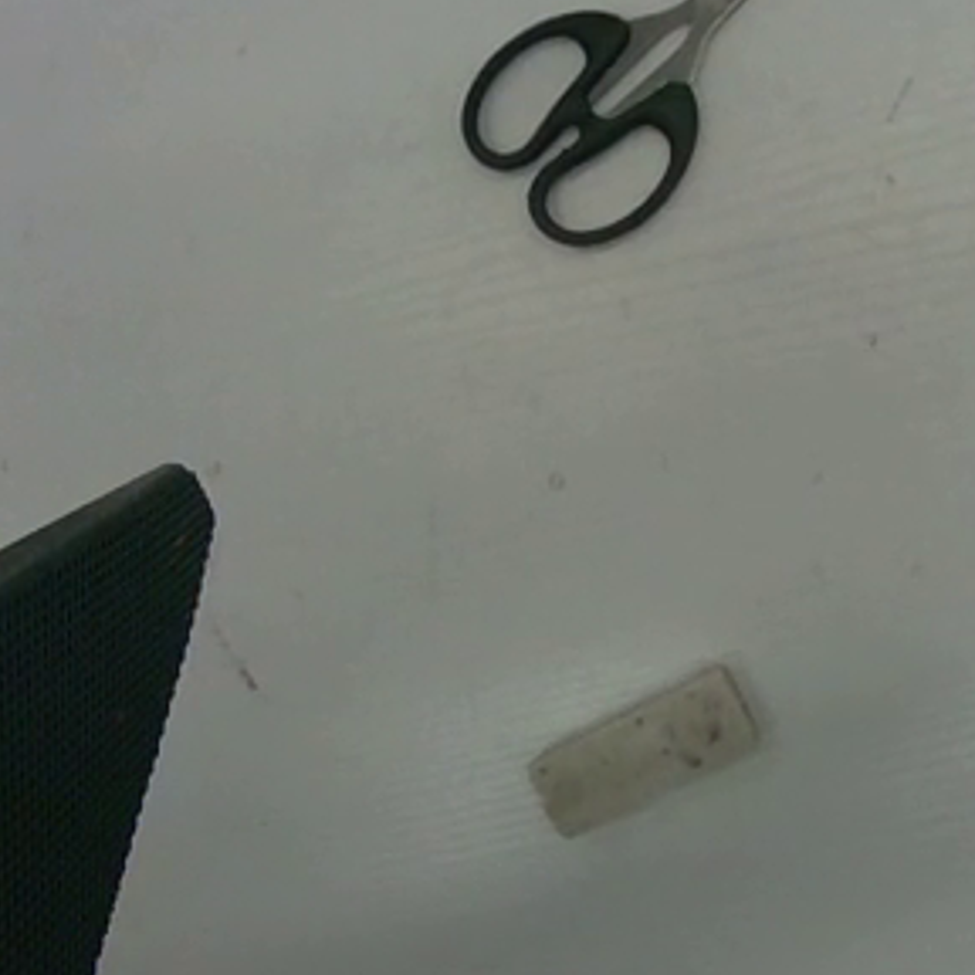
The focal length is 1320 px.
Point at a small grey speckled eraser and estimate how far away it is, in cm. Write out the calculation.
Pixel: (688, 729)
Edge pixels: (542, 804), (741, 704)
Span in the image = sqrt((741 - 542)^2 + (804 - 704)^2) = 223 px
Physical span: about 5.4 cm
Depth = focal length * physical span / span in the image = 1320 * 5.4 / 223 = 32.0 cm
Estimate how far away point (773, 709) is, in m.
0.320
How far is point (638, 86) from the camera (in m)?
0.336
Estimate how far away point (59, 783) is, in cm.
11.0
